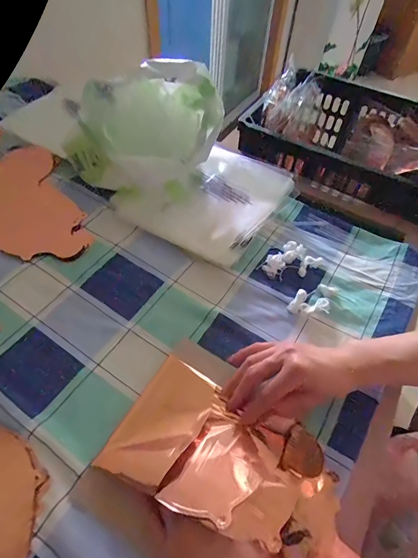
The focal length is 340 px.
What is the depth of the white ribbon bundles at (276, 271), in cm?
46.5
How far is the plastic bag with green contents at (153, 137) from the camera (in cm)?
53.3
